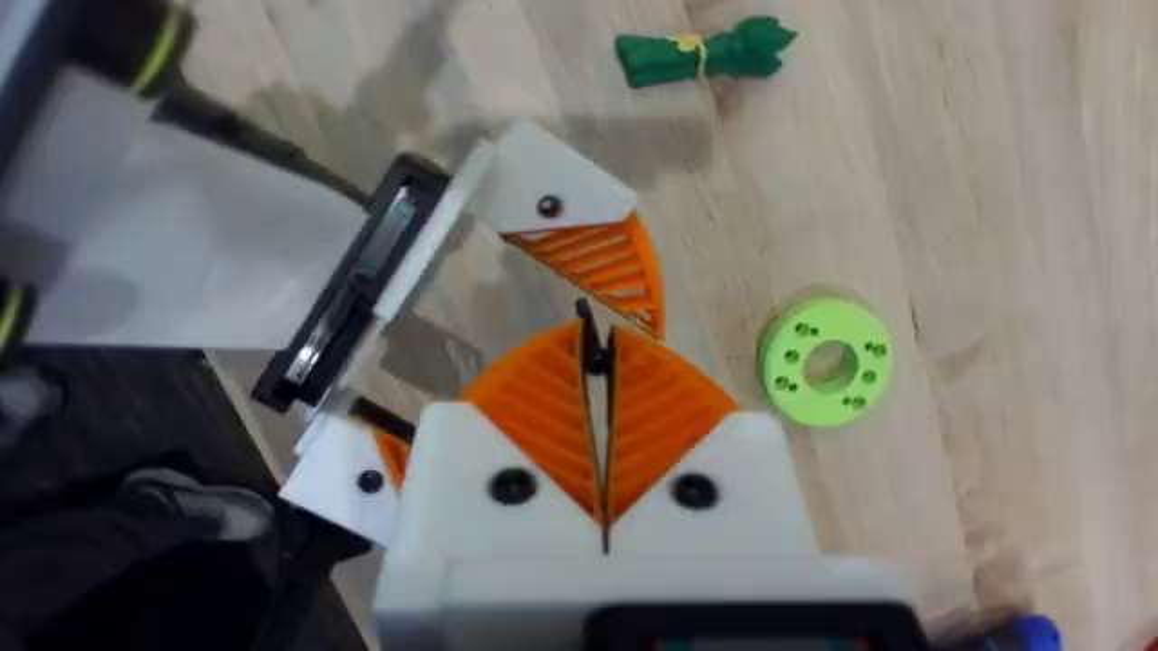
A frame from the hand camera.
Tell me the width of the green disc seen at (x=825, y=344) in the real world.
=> 3.6 inches.
